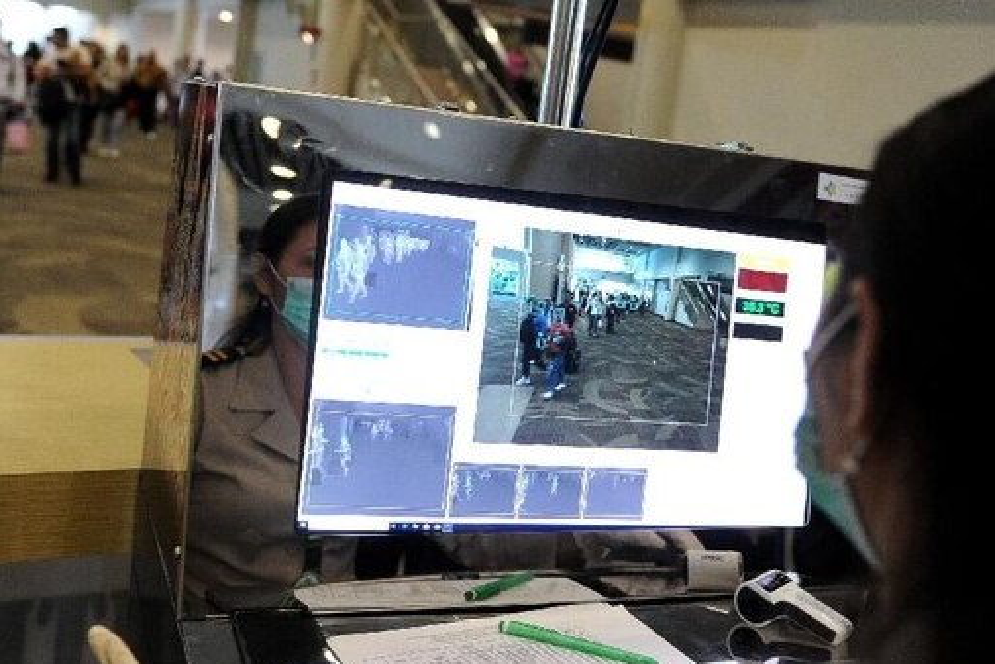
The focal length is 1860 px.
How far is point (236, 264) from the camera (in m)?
1.554
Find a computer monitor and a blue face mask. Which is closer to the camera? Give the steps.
Computer monitor: at (540, 435), depth ≈ 162.3 cm
Blue face mask: at (813, 458), depth ≈ 118.2 cm
Compare the depths: 118.2 < 162.3
Answer: blue face mask
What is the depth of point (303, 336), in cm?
155.9
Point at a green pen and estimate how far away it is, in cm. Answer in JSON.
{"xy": [574, 643], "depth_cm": 155.5}
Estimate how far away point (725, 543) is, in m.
1.751
